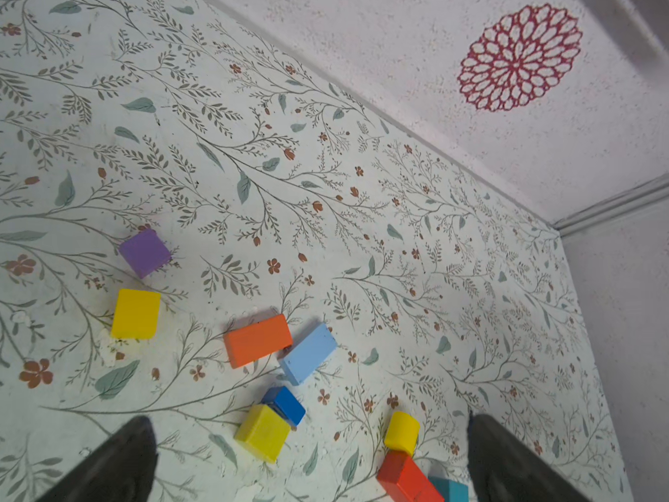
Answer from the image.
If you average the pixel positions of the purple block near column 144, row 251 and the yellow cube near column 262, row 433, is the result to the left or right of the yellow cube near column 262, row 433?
Left
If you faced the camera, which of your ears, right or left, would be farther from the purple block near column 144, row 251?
Left
